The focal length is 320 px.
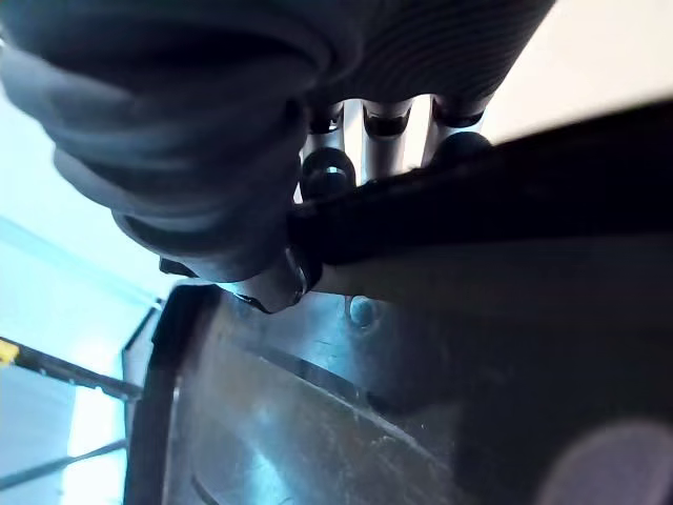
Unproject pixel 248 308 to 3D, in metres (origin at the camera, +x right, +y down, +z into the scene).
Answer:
(-0.045, 0.025, 0.177)

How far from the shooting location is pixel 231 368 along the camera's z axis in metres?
0.187

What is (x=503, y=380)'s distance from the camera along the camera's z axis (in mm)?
82

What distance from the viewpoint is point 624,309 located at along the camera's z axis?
63 mm

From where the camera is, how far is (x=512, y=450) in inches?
3.05

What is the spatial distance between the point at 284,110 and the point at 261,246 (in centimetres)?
3.3

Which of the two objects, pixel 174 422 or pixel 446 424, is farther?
pixel 174 422

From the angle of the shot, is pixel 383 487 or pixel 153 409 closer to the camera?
pixel 383 487

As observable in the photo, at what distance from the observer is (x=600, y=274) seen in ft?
0.206

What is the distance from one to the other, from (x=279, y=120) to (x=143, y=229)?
0.038 meters

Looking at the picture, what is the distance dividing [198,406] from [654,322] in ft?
0.741

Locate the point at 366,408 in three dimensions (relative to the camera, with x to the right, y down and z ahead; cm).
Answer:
(1.3, 5.1, 11.1)

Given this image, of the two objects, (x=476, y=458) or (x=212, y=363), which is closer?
(x=476, y=458)

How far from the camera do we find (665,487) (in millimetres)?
63

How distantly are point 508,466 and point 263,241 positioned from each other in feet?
0.267

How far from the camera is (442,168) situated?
73 millimetres

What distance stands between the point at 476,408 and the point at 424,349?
21mm

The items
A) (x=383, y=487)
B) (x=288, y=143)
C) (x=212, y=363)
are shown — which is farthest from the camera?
(x=212, y=363)

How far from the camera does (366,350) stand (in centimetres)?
11.4

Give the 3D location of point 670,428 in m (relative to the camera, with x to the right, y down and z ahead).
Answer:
(0.073, 0.035, 0.066)

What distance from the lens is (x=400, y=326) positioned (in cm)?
10.3

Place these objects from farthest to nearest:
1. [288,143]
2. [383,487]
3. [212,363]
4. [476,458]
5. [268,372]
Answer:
[212,363]
[268,372]
[383,487]
[476,458]
[288,143]

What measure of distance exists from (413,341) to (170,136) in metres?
0.085
